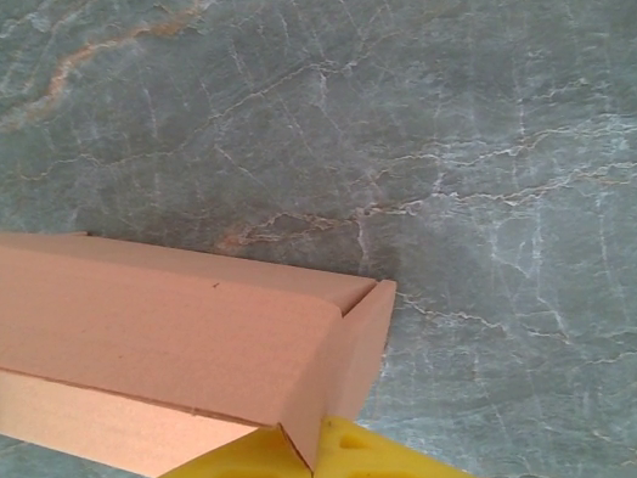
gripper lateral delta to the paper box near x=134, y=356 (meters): 0.031 to the left
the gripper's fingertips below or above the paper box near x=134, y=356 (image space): below
